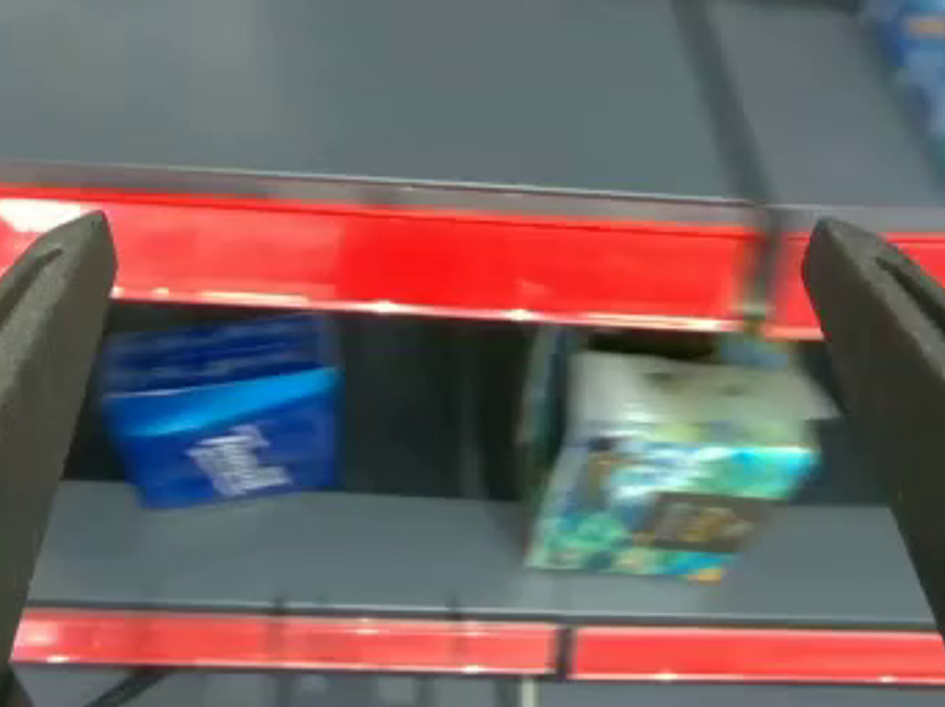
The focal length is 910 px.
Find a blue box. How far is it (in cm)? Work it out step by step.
Pixel: (214, 390)
Opposite edges: (108, 425), (333, 400)
Size in pixels = sqrt((333 - 108)**2 + (425 - 400)**2) = 226 px
True size ~ 14.6 cm
Distance = focal length * true size / size in pixels = 910 * 14.6 / 226 = 58.8 cm
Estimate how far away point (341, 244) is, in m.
0.317
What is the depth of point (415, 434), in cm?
71.3
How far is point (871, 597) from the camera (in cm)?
64.4
